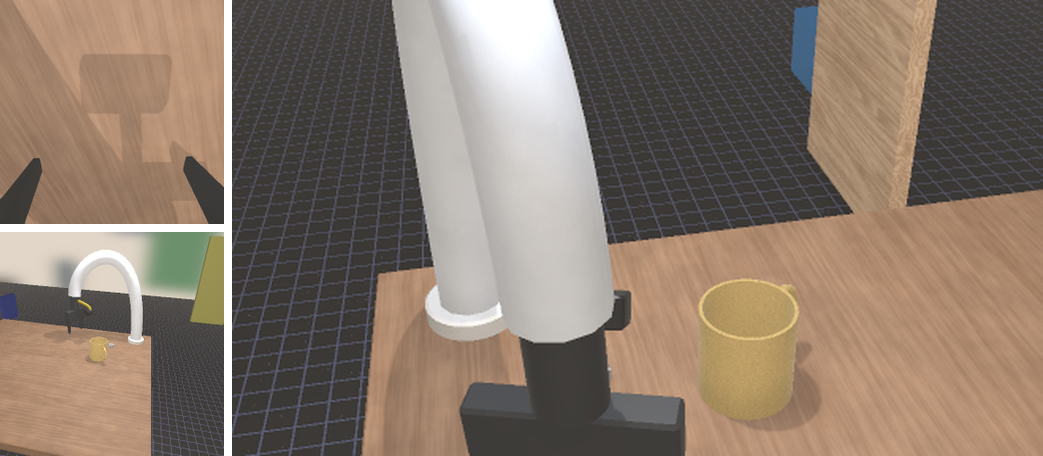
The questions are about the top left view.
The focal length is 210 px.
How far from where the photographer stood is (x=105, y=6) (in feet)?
0.483

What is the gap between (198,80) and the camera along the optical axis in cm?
16.8

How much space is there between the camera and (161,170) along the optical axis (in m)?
0.196

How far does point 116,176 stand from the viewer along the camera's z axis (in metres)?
0.194

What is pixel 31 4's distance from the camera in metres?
0.143

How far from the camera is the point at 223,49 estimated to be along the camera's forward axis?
0.162 m

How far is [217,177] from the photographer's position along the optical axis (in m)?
0.203

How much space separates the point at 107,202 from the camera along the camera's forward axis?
0.674 ft

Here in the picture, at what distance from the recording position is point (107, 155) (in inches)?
7.30
